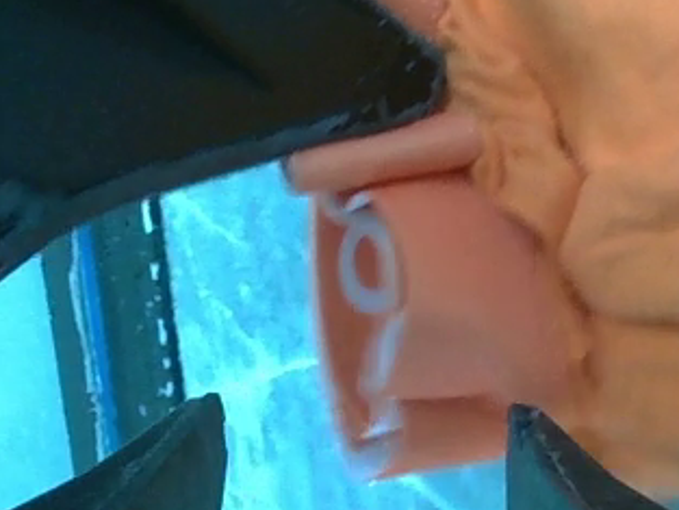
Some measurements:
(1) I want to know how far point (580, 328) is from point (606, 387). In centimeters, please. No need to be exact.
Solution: 1
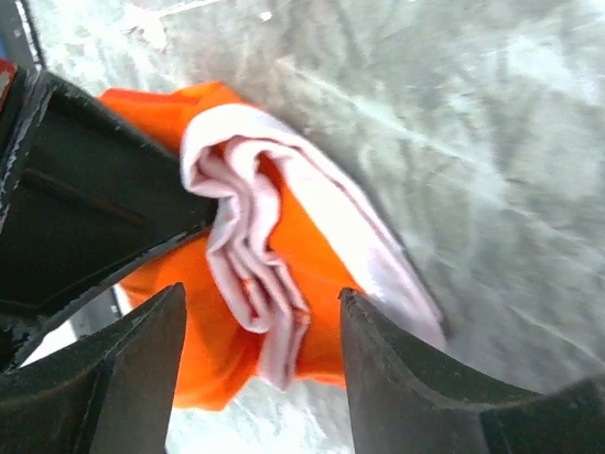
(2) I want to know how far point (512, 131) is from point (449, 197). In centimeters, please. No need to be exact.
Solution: 2
